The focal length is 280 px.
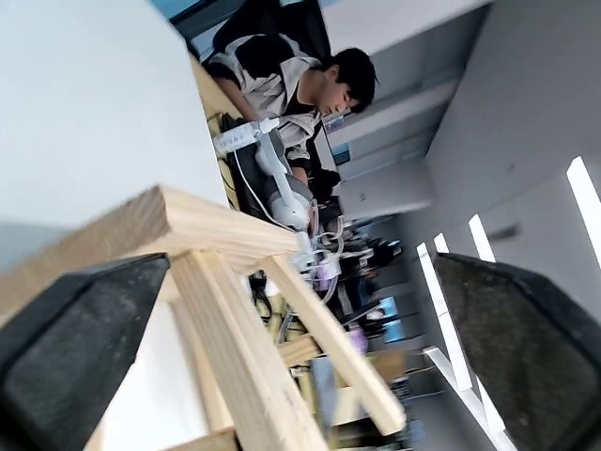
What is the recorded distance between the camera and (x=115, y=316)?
6.7 centimetres

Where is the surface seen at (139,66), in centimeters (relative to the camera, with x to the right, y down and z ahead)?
(-22.6, -24.7, 40.0)

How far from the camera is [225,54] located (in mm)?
1029

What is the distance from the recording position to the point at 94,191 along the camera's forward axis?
259 millimetres

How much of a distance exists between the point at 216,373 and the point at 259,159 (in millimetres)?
670

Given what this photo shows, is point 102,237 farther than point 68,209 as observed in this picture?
No

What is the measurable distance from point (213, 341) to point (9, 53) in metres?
0.290

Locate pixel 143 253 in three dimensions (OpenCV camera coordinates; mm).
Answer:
(-61, 4, 110)

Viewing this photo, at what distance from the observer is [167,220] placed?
0.345 feet

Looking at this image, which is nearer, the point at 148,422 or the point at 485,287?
the point at 485,287

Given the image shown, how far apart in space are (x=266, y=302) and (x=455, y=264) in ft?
1.639

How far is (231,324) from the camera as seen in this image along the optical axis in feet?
0.421

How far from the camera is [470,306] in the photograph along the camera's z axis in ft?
0.252

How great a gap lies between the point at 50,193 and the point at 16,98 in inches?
3.06

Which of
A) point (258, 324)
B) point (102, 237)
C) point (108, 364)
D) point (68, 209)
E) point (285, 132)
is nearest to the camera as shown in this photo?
point (108, 364)

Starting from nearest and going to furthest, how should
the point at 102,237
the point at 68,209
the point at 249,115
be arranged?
the point at 102,237 < the point at 68,209 < the point at 249,115

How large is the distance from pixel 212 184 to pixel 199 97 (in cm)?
20.8

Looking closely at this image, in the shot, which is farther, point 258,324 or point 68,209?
point 68,209

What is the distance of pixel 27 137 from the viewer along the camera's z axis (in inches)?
8.48

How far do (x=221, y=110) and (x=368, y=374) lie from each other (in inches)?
27.46

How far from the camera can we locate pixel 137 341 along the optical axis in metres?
0.079

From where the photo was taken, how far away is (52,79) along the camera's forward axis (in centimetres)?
25.2

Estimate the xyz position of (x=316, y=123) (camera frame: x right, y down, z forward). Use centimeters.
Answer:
(7.6, -55.9, 133.8)
